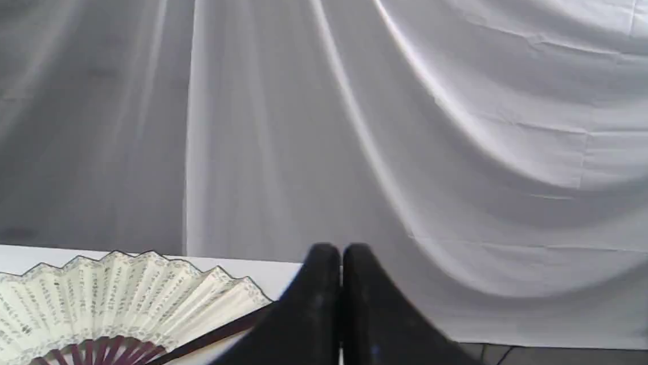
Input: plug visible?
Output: nope
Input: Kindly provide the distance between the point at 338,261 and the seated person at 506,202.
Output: not in the image
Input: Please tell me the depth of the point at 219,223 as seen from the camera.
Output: around 172 cm
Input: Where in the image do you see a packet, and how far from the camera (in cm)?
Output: can't see any packet
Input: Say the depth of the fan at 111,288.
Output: around 80 cm
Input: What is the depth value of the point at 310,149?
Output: around 166 cm
